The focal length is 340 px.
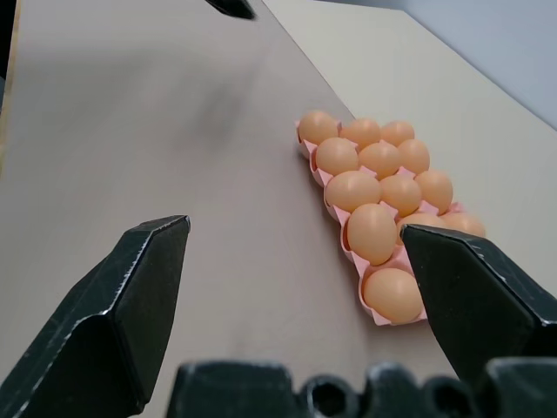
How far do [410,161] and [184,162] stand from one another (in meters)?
0.22

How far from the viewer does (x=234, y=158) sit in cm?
34.7

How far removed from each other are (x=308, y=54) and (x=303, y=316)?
0.45 meters

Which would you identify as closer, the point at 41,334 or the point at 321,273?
the point at 41,334

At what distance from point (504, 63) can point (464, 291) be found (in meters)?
0.74

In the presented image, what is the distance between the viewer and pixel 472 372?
0.07 meters

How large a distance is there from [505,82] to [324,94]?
40.4 centimetres

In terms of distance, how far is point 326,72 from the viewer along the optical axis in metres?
0.53

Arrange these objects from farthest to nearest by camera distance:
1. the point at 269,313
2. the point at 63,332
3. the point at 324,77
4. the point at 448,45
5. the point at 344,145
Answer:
the point at 448,45, the point at 324,77, the point at 344,145, the point at 269,313, the point at 63,332

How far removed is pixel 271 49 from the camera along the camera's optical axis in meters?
0.54

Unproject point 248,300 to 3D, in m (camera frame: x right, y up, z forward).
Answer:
(-0.019, -0.067, 0.244)

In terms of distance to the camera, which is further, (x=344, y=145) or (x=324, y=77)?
(x=324, y=77)

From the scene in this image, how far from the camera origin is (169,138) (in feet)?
1.13

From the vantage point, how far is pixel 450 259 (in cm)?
7.9

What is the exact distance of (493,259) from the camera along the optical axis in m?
0.07

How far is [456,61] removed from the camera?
2.300ft

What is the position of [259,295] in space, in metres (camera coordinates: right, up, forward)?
(-0.011, -0.065, 0.250)

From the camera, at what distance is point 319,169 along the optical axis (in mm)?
320

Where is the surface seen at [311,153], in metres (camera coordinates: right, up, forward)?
(0.035, 0.052, 0.337)

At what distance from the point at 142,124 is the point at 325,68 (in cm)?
31.4

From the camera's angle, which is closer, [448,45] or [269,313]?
[269,313]

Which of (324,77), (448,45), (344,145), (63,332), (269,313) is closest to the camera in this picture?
(63,332)

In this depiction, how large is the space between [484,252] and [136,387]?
0.07 meters
